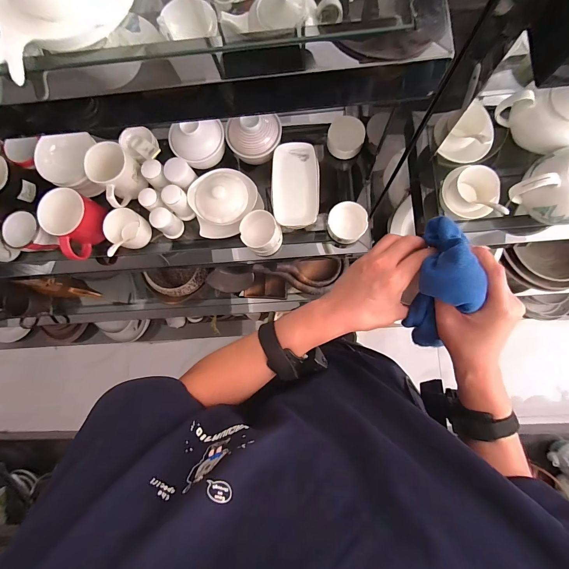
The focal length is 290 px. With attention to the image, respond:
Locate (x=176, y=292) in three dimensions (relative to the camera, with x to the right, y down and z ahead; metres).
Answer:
(-0.319, 0.023, 0.868)

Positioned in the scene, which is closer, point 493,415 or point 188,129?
point 493,415

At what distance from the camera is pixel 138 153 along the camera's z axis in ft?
1.93

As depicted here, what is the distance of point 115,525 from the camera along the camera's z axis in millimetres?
174

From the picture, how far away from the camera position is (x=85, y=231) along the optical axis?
1.940 feet

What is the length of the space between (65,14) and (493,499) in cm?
56.7

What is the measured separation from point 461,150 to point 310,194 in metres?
0.31

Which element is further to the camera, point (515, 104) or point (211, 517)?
point (515, 104)

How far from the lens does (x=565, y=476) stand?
120.7 cm

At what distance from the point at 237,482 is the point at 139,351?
1.60 meters

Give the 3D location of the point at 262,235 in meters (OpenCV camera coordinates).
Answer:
(-0.042, -0.095, 0.567)

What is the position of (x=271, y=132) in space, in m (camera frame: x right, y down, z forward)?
(-0.025, -0.291, 0.558)

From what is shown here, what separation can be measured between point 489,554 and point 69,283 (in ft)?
3.61

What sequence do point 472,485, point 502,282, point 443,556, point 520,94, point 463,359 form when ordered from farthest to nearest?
point 520,94, point 463,359, point 502,282, point 472,485, point 443,556

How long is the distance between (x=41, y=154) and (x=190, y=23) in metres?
0.40

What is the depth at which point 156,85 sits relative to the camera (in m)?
0.38

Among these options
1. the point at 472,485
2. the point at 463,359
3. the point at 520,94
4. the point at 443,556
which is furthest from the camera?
the point at 520,94

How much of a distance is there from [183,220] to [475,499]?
2.002ft

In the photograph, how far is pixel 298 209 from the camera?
1.774ft

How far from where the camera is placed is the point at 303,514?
0.20m

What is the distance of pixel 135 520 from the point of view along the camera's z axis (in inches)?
7.08

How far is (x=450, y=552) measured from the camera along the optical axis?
189 millimetres
